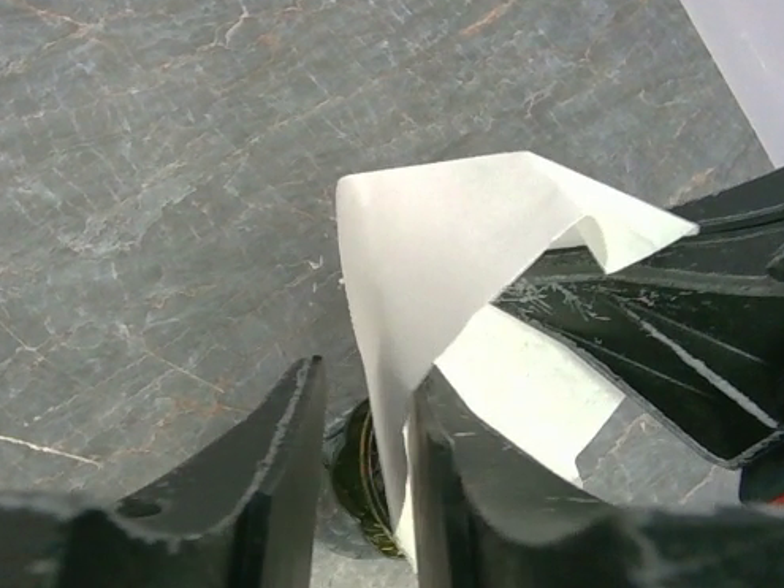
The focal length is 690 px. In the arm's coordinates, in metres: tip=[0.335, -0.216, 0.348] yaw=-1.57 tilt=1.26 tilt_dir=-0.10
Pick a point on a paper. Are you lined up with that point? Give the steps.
Paper: pixel (447, 224)
Where the gripper would land if it went straight down: (217, 492)
Error right in the picture ≈ 0.017 m
Error up in the picture ≈ 0.034 m
Picture right, in the arm's axes = (cos(yaw), sin(yaw)) = (cos(-1.57), sin(-1.57)) = (0.001, -1.000)
Picture up, in the arm's axes = (-sin(yaw), cos(yaw)) = (1.000, 0.001)
Move = error right × picture right + error up × picture up = 0.017 × (0.001, -1.000) + 0.034 × (1.000, 0.001) = (0.034, -0.017) m
Target = tip + move = (0.335, -0.216) + (0.034, -0.017) = (0.369, -0.233) m
Length of the move = √(0.034² + (-0.017)²) = 0.038 m
Lined up (within 0.02 m)? 0.038 ≥ 0.02, so no
